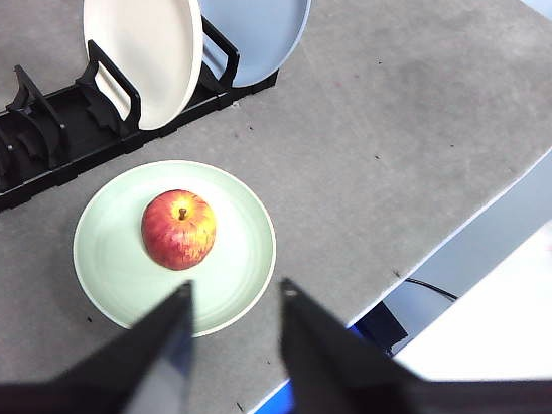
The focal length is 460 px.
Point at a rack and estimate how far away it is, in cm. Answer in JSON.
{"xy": [66, 148], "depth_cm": 47.8}
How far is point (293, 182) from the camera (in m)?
0.54
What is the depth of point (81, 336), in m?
0.42
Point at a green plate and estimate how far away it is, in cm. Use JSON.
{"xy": [119, 276], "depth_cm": 44.9}
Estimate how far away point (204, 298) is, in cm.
44.7
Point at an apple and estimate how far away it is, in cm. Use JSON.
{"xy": [179, 222], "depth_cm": 42.0}
